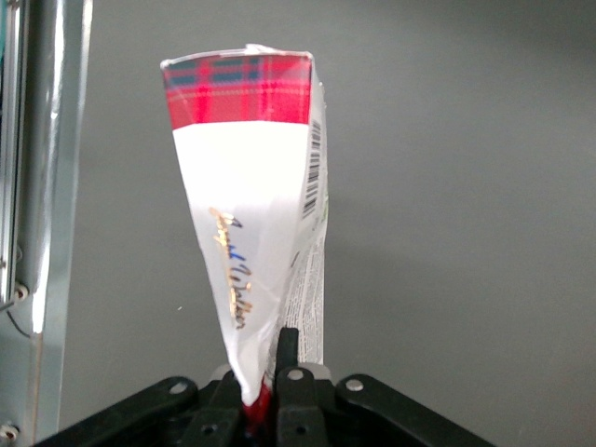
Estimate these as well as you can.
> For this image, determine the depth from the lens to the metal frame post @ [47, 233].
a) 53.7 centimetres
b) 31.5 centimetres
a
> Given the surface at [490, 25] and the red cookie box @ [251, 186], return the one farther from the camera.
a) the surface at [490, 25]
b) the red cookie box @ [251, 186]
a
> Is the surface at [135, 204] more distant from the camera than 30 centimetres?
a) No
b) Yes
b
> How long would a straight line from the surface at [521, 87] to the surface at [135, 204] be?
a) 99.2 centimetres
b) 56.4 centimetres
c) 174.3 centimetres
b
